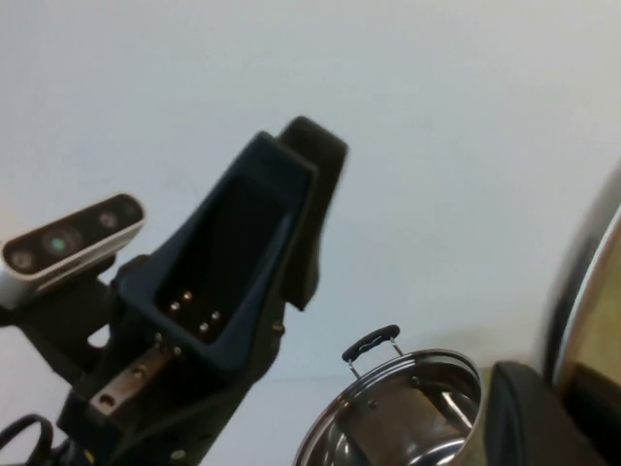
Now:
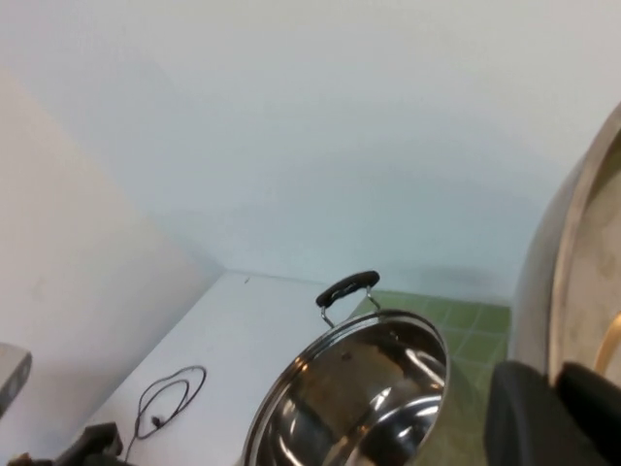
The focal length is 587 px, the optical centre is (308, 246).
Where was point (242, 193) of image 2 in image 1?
hidden
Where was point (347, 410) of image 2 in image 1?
[388, 450]
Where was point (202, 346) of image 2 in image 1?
hidden
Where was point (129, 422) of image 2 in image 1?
out of view
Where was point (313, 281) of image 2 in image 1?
[320, 368]
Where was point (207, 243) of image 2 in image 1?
hidden
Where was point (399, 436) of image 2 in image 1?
out of view
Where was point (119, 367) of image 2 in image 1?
out of view
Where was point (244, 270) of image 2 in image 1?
hidden
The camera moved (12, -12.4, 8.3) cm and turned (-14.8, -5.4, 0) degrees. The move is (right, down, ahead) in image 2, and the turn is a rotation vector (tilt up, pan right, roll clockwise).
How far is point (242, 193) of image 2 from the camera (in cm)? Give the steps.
In image 1: hidden, so can't triangulate
Depth by eye ≈ 97.5 cm
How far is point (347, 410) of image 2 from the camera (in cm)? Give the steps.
In image 1: (388, 450)
Lens distortion: small
With the camera's turn undone = (388, 450) rotated by (14.8, 5.4, 0) degrees = (440, 293)
Parallax in y = 293 − 410 = -117 px
Pixels from centre = 293 − 246 = 47 px
Depth = (focal length × move down − pixels from centre × move ahead) / parallax = (587 × (-12.4) − 47 × 8.3) / (-117) = (-7278.8 − 390.1) / (-117) = -7668.9 / (-117) = 65.5 cm
